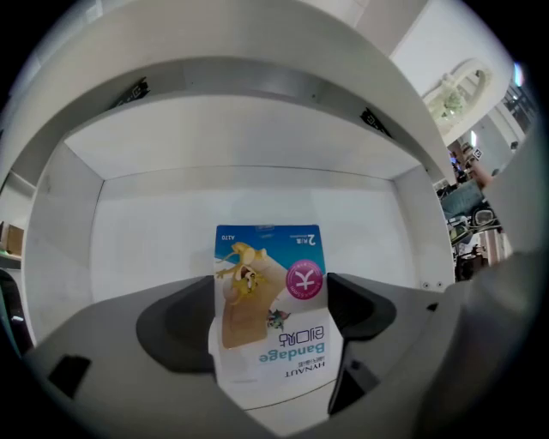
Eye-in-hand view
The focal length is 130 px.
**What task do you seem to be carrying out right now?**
I seem to be picking up or placing a bandage packet in a white bin or drawer.

**Depth reading at the bandage packet at 269,295? Use centimetres.**
Around 7.2 centimeters

**What's the distance from my viewpoint to the spot at 298,309? Use centimetres.**
Around 7.1 centimeters

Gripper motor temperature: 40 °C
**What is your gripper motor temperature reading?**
It reads 40 °C.

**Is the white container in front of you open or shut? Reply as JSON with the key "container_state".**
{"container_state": "open"}

**Which is the far one, the spot at 318,217 or the spot at 292,253?**
The spot at 318,217

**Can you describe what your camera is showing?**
A blue and white bandage packet with a cartoon mouse on it sits between dark gripper fingertips, inside a plain white container.

